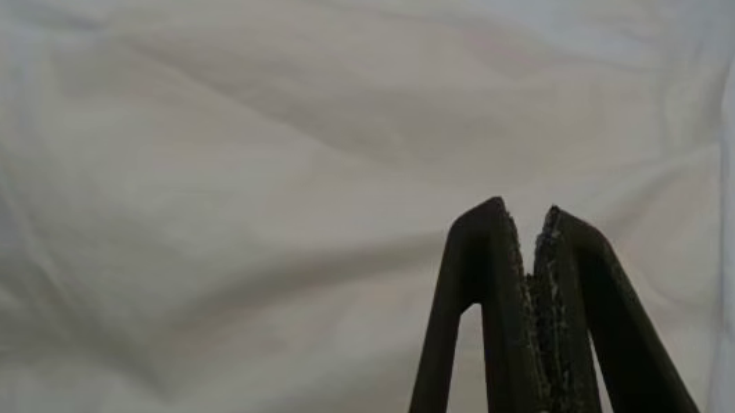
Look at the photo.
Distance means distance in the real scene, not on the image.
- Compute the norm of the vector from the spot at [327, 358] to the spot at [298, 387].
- 1.8 centimetres.
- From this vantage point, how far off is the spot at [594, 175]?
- 31.4 centimetres.
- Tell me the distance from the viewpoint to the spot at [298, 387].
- 31.0 centimetres.
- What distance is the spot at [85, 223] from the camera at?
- 31.8 centimetres.
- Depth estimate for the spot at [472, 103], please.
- 32.7 centimetres.
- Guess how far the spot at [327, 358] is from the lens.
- 30.1 centimetres.
